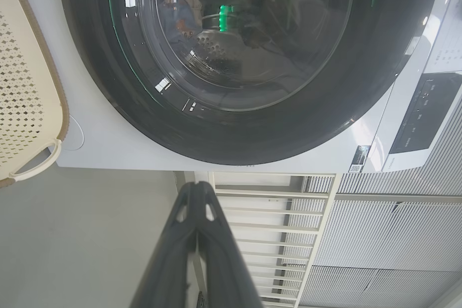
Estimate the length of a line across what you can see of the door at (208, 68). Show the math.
Physical size: about 42.4 cm
Opposite edges: (86, 68), (401, 68)
Size in the image = 401 - 86 = 315 px
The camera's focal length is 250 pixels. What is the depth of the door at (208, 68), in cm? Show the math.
Depth = focal length * physical size / size in the image = 250 * 42.4 / 315 = 33.7 cm
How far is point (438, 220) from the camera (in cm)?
147.3
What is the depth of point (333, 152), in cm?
42.3
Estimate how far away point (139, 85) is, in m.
0.378
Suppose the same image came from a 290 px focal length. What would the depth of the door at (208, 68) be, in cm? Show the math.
Depth = focal length * physical size / size in the image = 290 * 42.4 / 315 = 39.0 cm
